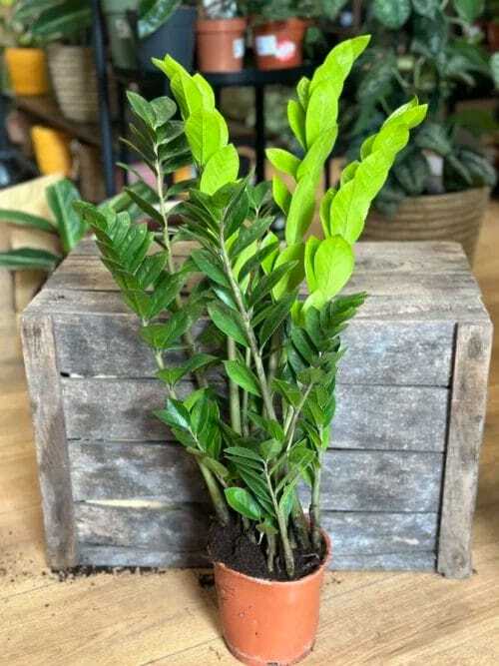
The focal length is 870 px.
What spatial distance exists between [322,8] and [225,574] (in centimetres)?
163

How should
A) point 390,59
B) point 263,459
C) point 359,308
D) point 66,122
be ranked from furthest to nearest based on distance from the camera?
point 66,122 > point 390,59 > point 359,308 > point 263,459

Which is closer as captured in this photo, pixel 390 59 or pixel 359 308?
pixel 359 308

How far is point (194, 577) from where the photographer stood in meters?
1.46

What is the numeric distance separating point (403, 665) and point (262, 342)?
1.73 ft

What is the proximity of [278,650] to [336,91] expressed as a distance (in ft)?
2.55

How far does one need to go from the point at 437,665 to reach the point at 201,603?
0.38 meters

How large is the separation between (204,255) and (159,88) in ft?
4.74

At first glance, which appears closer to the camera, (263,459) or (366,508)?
(263,459)

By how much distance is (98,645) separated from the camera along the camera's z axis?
51.9 inches

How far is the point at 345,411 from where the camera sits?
4.44ft

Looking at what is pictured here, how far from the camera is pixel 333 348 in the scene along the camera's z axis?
115cm

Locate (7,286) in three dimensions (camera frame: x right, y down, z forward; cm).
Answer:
(-79, -15, 285)

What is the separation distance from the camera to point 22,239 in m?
2.47

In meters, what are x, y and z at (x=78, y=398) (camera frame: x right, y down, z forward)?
(-0.27, 0.10, 1.37)

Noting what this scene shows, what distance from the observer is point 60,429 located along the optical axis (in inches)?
54.8

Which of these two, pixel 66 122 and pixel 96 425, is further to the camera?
pixel 66 122

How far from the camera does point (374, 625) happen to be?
1352 mm

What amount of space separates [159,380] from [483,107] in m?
3.22

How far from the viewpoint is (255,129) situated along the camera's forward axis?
8.55 ft

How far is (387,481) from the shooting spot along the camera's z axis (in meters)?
1.39

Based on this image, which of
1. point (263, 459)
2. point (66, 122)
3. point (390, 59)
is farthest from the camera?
point (66, 122)

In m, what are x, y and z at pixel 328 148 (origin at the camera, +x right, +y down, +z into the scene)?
(0.10, -0.24, 1.12)
